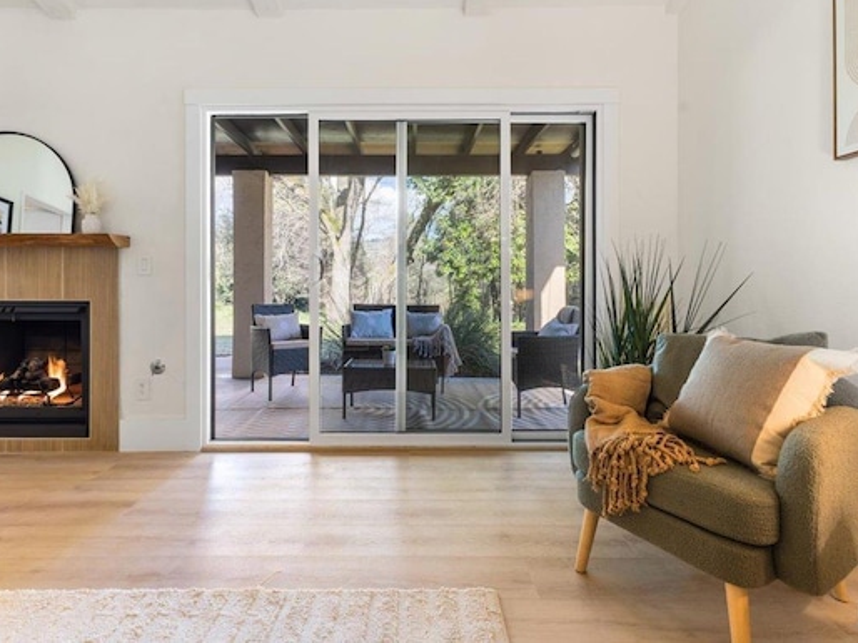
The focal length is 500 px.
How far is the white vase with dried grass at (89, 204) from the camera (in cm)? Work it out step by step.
Edges: (85, 182), (97, 233)
True size ≈ 30.9 cm
Size in the image = √((97 - 85)² + (233 - 182)²) = 52 px
Depth = focal length × true size / size in the image = 500 × 30.9 / 52 = 297.1 cm
